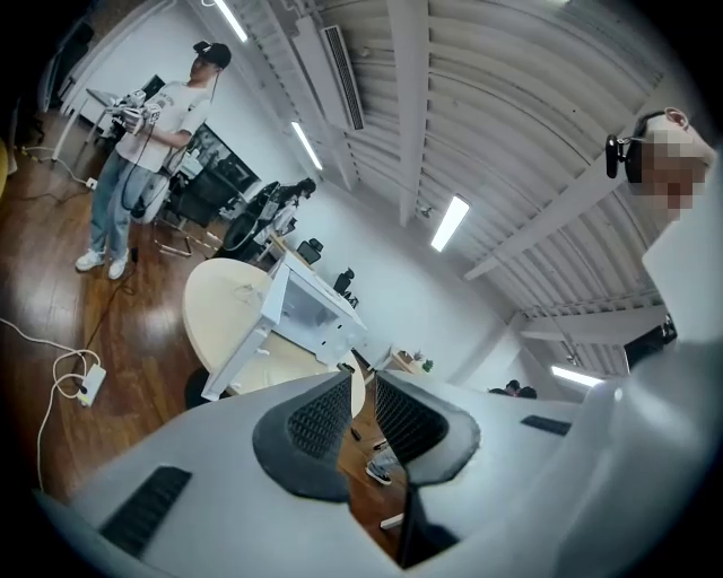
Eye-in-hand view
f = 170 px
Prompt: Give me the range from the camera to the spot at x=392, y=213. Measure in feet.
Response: 12.1 feet

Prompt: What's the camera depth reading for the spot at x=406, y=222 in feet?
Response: 11.3 feet

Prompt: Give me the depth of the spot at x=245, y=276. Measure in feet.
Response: 2.6 feet

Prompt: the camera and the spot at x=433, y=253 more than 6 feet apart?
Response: Yep

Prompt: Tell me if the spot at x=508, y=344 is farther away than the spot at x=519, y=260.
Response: Yep

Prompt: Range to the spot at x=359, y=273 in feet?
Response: 11.9 feet

